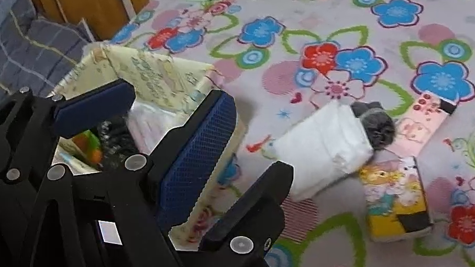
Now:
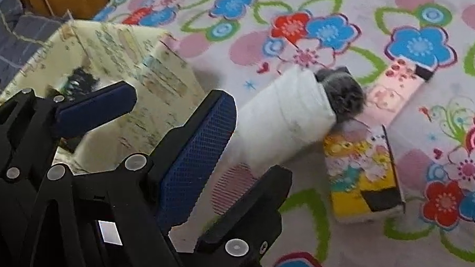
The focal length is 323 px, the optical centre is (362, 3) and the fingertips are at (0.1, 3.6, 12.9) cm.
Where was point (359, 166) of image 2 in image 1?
[393, 193]
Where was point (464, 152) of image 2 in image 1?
out of view
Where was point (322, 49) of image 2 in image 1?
[352, 82]
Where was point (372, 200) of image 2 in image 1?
[406, 223]
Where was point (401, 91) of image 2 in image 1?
[428, 124]
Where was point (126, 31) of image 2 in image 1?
[166, 61]
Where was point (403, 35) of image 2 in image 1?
[427, 70]
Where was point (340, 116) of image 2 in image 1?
[375, 148]
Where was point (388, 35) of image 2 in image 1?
[413, 69]
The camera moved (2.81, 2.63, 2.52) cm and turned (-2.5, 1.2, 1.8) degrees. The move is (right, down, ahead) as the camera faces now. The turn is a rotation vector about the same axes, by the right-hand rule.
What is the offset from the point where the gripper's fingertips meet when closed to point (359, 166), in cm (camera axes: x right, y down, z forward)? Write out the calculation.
Same point in image 1: (393, 193)
Lens distortion: too large to triangulate
Depth: about 21.5 cm
Right of the camera: about -0.2 cm
Down from the camera: about 11.9 cm
Offset = (right, down, depth) - fingertips = (-0.2, 11.9, 21.5) - (0.1, 3.6, 12.9) = (-0.3, 8.3, 8.6) cm
Between the fingers? no
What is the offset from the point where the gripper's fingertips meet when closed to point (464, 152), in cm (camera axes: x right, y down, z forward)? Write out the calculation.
Same point in image 1: out of view, so can't triangulate
Depth: about 24.0 cm
Right of the camera: about 8.5 cm
Down from the camera: about 12.4 cm
Offset = (right, down, depth) - fingertips = (8.5, 12.4, 24.0) - (0.1, 3.6, 12.9) = (8.4, 8.8, 11.1) cm
Between the fingers? no
